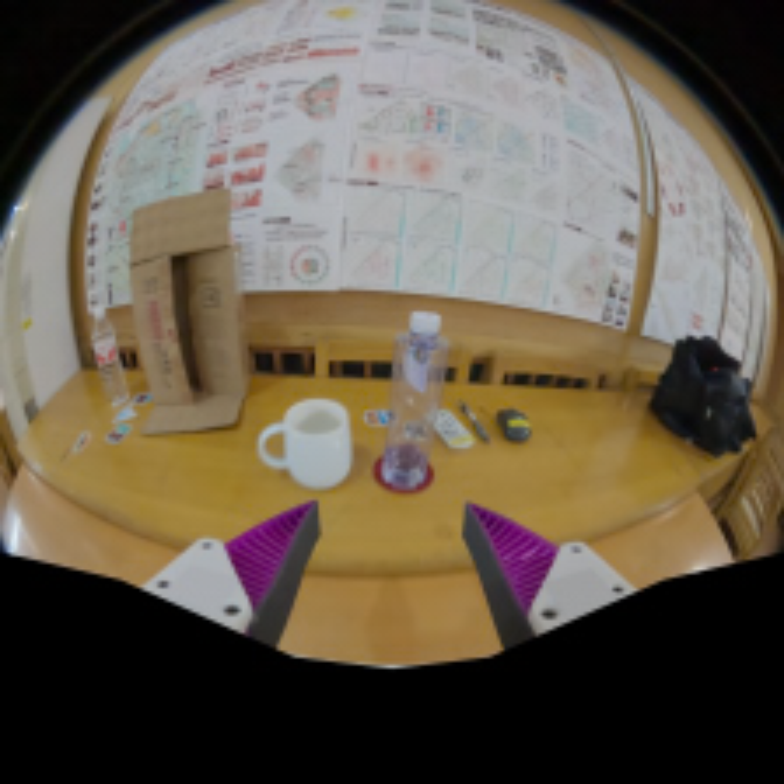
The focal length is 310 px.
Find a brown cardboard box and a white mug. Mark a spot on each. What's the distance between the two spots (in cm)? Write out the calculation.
Brown cardboard box: at (190, 320), depth ~ 48.6 cm
White mug: at (323, 449), depth ~ 35.3 cm
Offset in the image plane ~ 37.1 cm
Depth offset = 48.6 - 35.3 = 13.3 cm
Total distance = sqrt(offset in the image plane**2 + depth offset**2) = sqrt(37.1**2 + 13.3**2) = 39.4 cm
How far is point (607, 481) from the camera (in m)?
0.433
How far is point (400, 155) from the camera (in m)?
0.495
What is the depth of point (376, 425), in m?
0.541
